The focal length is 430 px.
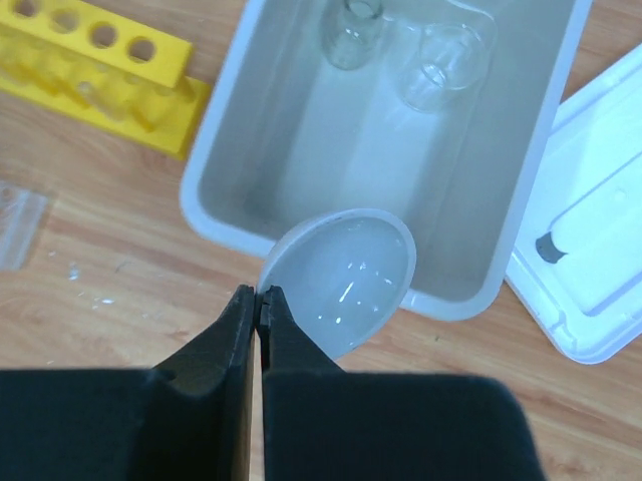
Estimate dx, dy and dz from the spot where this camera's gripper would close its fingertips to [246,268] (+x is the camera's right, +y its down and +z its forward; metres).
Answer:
(-0.052, 0.008, 0.262)

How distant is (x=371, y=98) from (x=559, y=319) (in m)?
0.280

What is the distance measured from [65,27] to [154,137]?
0.112 metres

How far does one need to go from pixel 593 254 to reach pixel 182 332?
0.409 meters

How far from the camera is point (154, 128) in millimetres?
389

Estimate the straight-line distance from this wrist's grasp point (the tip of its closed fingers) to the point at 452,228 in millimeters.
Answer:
237

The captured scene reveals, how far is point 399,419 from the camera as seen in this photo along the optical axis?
0.106 feet

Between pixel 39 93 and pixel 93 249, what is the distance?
154mm

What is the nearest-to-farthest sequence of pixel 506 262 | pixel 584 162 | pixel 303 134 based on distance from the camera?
pixel 506 262 < pixel 303 134 < pixel 584 162

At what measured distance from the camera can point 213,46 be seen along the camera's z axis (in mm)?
412

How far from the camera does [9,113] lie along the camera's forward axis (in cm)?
38.5

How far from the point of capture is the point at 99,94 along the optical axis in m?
0.382

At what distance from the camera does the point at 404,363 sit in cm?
42.6

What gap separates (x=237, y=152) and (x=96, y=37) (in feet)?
0.498

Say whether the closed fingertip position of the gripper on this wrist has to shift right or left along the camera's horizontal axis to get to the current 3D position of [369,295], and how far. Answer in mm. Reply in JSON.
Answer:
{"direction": "right", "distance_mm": 39}

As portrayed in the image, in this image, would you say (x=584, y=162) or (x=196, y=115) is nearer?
(x=196, y=115)

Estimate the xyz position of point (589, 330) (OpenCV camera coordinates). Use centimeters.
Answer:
(25.7, 8.6, 44.0)

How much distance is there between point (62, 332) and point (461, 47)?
1.551 feet

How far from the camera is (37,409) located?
1.18 inches

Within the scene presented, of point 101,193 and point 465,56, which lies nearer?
point 101,193

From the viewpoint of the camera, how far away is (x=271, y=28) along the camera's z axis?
0.314 metres

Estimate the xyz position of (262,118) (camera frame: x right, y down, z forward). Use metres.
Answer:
(-0.054, -0.111, 0.389)

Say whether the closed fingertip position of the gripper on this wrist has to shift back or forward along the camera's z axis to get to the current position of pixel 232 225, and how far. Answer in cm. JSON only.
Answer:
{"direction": "forward", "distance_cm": 12.0}

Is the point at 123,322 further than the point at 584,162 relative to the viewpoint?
No

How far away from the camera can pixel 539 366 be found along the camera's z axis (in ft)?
1.454

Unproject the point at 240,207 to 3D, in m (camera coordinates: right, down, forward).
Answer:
(-0.076, -0.031, 0.399)

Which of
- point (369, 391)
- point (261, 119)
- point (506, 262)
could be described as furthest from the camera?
point (261, 119)
